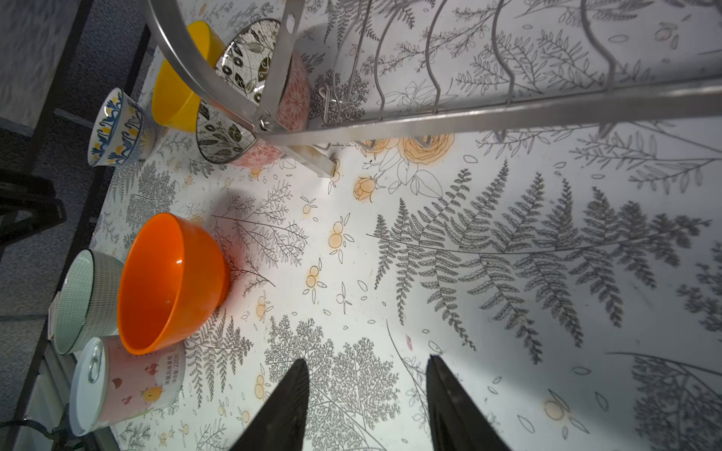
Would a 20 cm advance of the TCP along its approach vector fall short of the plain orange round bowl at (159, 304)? no
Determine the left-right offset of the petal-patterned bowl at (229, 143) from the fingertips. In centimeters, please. left: 13 cm
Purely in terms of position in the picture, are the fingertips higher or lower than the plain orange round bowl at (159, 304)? lower
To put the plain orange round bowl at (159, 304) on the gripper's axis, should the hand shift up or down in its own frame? down
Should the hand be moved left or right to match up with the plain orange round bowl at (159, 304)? left
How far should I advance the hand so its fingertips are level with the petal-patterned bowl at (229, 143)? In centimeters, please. around 18 cm
